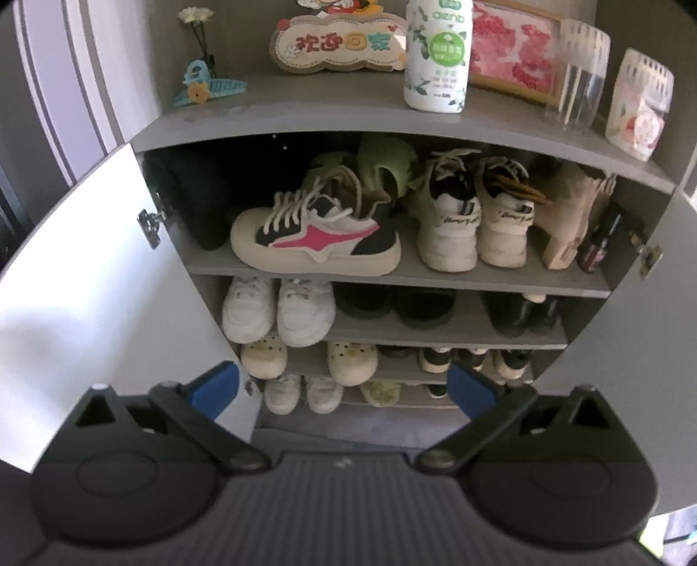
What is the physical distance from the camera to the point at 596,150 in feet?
0.865

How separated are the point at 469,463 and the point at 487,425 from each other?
0.015 m

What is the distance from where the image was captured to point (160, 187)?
0.378m

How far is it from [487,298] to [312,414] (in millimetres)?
706

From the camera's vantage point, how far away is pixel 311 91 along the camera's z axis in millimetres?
342

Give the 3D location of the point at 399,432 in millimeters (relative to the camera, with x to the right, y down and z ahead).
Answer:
(178, 466, 994)

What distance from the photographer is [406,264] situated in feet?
1.544

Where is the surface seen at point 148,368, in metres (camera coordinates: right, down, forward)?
(-0.291, 0.113, 0.407)

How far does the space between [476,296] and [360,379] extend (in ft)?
1.024

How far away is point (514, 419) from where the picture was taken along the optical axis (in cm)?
7.3

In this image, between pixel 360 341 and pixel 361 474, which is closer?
pixel 361 474

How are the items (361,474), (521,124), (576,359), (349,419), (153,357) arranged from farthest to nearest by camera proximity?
(349,419)
(576,359)
(153,357)
(521,124)
(361,474)

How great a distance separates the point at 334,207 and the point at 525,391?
12.96 inches

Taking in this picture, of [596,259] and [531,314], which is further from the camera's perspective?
[531,314]

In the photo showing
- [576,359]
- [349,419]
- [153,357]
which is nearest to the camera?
[153,357]

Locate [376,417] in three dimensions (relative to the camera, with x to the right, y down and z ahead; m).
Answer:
(0.103, 0.421, 1.030)

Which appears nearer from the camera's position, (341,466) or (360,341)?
(341,466)

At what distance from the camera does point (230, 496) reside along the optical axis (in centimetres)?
4.7

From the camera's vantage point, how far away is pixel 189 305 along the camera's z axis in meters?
0.521

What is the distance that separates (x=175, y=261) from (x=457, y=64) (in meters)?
0.465

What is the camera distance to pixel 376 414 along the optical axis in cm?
103.6

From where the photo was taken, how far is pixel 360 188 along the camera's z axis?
41.0cm

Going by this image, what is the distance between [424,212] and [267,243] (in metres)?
0.229
